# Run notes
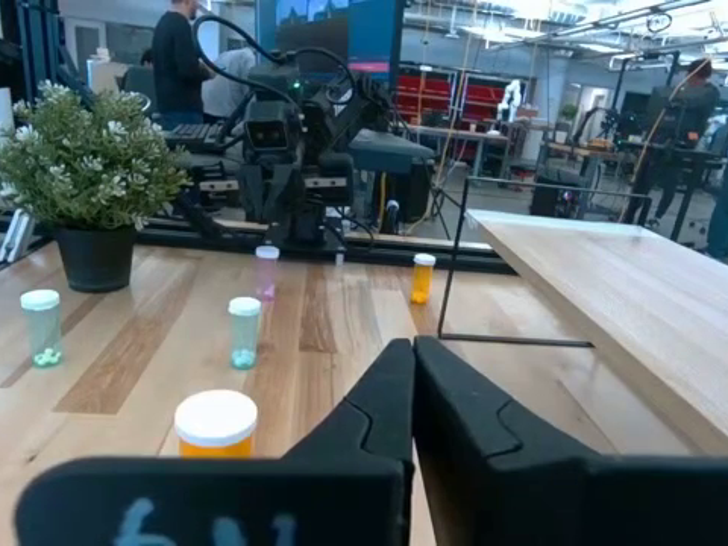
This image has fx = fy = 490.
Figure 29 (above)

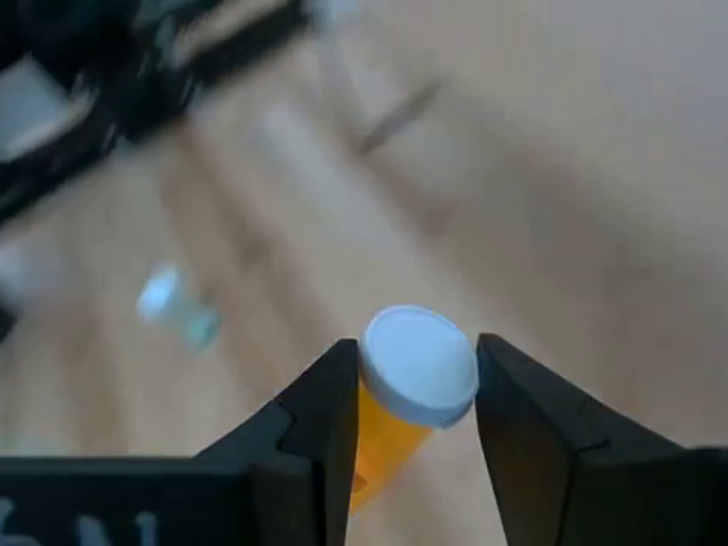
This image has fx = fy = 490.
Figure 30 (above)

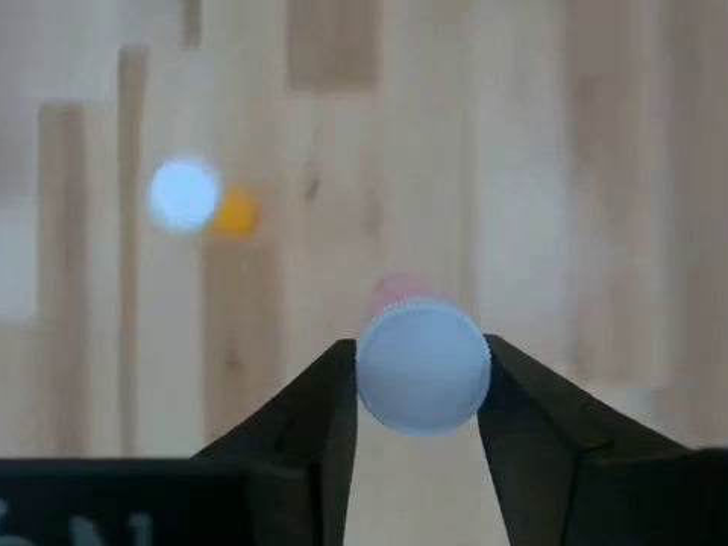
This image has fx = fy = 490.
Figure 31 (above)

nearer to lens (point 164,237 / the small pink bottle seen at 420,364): small pink bottle seen at 420,364
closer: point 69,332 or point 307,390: point 307,390
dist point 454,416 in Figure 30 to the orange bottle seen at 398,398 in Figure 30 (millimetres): 13
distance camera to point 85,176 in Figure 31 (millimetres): 249
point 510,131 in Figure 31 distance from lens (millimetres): 234
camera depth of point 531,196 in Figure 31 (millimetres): 232
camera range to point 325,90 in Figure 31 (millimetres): 241
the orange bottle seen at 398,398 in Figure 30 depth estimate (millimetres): 98
